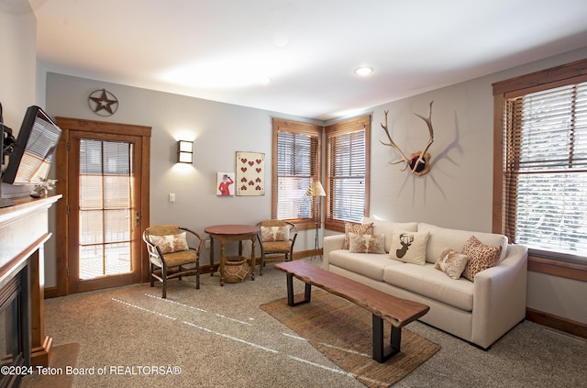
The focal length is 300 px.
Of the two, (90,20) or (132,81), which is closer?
(90,20)

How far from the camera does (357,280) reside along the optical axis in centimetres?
381

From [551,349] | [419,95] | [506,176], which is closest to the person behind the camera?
[551,349]

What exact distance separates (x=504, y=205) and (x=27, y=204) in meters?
4.12

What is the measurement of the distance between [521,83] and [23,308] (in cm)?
478

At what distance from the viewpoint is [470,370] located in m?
2.27

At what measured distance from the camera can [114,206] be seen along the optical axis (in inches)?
157

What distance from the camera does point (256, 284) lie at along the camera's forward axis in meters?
4.14

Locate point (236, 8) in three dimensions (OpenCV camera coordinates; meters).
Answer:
(-0.42, -1.37, 2.21)

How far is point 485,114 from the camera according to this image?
3404 millimetres

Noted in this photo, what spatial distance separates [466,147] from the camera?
11.8 ft

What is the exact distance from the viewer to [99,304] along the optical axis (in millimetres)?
3428

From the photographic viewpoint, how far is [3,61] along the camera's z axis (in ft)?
5.89

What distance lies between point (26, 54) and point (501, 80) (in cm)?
435

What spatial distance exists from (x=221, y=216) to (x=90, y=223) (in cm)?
174

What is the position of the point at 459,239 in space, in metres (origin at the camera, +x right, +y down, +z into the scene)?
(1.85, 0.51, 3.34)

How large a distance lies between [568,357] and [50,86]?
5.86 m

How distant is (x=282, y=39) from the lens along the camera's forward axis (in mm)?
2656

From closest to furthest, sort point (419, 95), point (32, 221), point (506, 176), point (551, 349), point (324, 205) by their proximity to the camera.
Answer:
point (32, 221)
point (551, 349)
point (506, 176)
point (419, 95)
point (324, 205)

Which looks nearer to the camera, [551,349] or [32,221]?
[32,221]

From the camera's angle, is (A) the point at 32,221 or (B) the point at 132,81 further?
(B) the point at 132,81

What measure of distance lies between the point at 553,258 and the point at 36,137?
14.2ft

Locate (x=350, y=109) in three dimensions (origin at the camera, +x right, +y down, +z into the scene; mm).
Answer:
(960, -1414, 5000)
